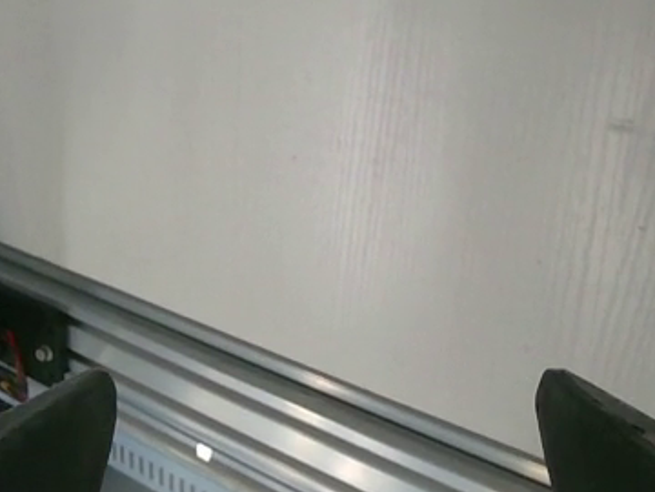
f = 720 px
Of the two, point (322,184) and point (84,307), the farther is point (84,307).
The estimated depth of point (463,81) from the camera is 13.4 in.
The distance between the lens and point (443,8) is 13.3 in.
Looking through the camera, point (39,327) is about 22.8 in away.
